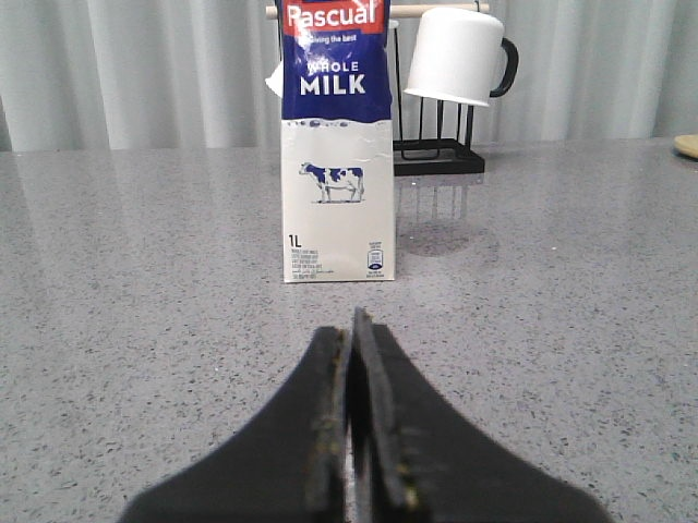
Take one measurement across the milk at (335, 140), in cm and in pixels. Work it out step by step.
Physical size ~ 6.6 cm
Endpoints: (281, 142), (392, 139)
Size in pixels = sqrt((392 - 281)**2 + (142 - 139)**2) = 111 px
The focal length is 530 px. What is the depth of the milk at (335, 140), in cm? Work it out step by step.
Distance = focal length * physical size / size in pixels = 530 * 6.6 / 111 = 31.5 cm
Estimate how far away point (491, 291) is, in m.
0.345
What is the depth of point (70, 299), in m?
0.344
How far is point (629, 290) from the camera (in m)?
0.344
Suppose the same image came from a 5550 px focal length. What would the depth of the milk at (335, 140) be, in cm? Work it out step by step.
Distance = focal length * physical size / size in pixels = 5550 * 6.6 / 111 = 330.0 cm
